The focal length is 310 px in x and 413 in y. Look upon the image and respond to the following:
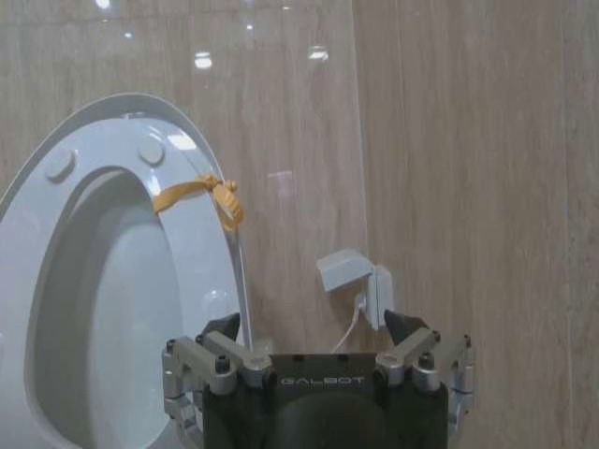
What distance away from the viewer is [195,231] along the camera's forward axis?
0.413 metres

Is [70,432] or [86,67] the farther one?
[86,67]

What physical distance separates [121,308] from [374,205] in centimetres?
56.4

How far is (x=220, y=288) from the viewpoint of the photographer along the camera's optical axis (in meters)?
0.383

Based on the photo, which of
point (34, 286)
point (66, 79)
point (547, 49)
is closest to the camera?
point (547, 49)

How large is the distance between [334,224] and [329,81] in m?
0.273

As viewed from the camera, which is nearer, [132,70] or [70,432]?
[70,432]

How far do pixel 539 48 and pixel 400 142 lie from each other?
32.6 centimetres

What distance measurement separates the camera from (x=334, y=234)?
29.45 inches

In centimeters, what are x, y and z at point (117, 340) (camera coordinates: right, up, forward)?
(-29.1, -13.2, 47.0)

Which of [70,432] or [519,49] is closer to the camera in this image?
[519,49]

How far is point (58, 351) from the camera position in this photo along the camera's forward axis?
43.2 centimetres

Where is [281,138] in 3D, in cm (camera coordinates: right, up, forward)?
(-5.3, 16.6, 74.8)

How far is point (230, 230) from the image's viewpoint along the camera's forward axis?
40.3 centimetres

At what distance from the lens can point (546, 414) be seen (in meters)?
0.311

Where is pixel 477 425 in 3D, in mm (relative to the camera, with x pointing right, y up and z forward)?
(248, -210, 424)

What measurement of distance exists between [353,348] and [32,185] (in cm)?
65.8

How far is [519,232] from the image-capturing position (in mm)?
331

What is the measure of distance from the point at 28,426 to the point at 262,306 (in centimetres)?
43.6

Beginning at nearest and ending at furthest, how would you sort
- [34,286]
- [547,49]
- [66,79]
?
1. [547,49]
2. [34,286]
3. [66,79]

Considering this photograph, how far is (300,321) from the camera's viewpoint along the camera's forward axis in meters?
0.736

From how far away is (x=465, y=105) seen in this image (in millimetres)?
408

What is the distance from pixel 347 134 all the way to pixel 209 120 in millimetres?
343
